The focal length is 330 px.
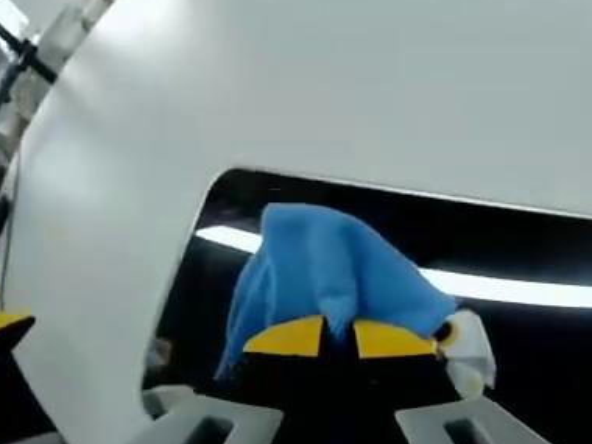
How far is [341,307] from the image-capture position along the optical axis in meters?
0.11

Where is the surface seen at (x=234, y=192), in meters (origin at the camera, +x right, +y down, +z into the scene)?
(-0.035, -0.016, 0.184)

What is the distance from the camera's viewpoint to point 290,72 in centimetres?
20.9

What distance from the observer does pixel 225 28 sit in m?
0.27

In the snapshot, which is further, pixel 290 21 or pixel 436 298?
pixel 290 21

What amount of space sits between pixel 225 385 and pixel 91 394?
20.4 centimetres

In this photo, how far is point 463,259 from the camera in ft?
0.41

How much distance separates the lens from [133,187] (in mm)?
236

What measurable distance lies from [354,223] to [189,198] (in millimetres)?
119

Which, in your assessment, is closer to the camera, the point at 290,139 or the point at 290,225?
the point at 290,225

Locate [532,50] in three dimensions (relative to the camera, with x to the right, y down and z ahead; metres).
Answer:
(0.142, -0.099, 0.140)

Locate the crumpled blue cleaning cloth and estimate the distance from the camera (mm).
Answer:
(329, 271), 120 mm

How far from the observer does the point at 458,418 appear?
0.06 meters

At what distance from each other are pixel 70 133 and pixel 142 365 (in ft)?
1.06

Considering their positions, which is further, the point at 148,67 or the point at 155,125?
the point at 148,67

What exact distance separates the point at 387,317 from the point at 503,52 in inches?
6.53

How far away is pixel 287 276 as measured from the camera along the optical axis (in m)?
0.13

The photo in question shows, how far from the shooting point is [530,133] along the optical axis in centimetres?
13.0
